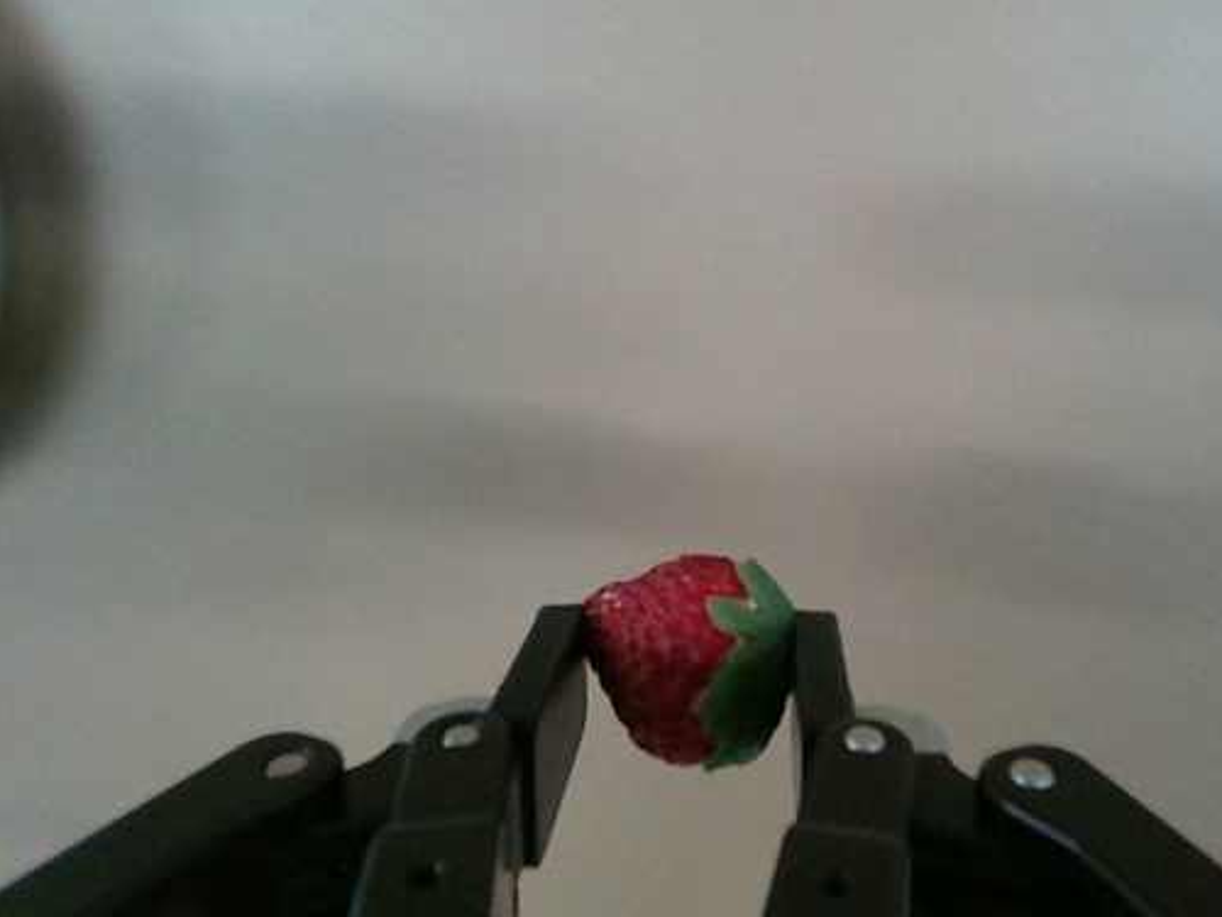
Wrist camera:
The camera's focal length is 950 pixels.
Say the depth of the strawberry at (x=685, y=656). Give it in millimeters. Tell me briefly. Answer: The strawberry at (x=685, y=656) has a depth from the camera of 141 mm.
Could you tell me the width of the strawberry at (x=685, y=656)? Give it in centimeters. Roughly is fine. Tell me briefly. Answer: The span of the strawberry at (x=685, y=656) from edge to edge is 3 cm.
